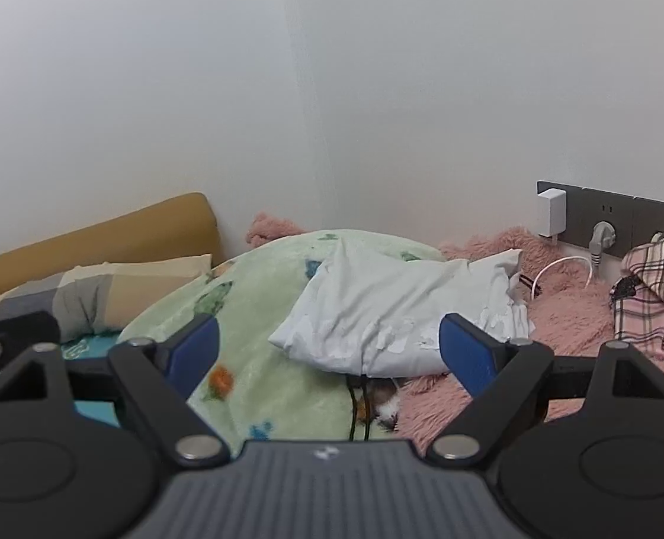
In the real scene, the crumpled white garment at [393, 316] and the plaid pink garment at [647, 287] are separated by 25.5 centimeters, point to point.
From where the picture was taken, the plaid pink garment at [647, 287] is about 34.1 centimeters away.
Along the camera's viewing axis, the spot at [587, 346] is 31.8 centimeters out.
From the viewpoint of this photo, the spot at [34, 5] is 93.5 centimeters away.
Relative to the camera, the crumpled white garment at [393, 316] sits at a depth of 42.7 centimeters.
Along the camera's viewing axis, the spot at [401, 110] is 87.1 centimeters out.
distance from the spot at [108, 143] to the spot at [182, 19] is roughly 45.0 centimeters
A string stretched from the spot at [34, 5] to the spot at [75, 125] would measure 43.0 centimeters.
